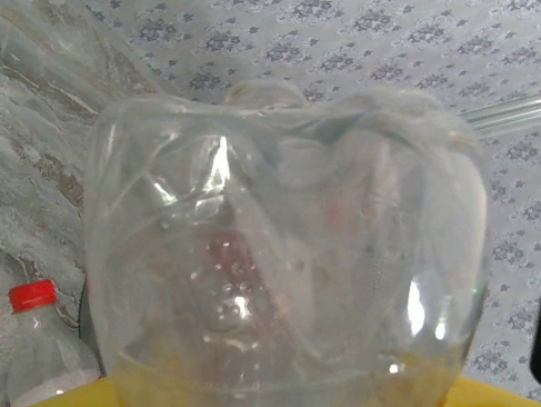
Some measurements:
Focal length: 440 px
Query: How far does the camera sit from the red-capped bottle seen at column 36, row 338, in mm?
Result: Approximately 344mm.
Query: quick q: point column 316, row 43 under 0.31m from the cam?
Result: no
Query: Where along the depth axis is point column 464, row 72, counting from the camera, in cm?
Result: I'd estimate 70.0cm.
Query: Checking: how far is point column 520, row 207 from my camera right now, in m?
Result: That's 0.742m.
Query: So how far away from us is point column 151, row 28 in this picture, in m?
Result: Looks like 0.573m.
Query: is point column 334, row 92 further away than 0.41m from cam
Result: yes
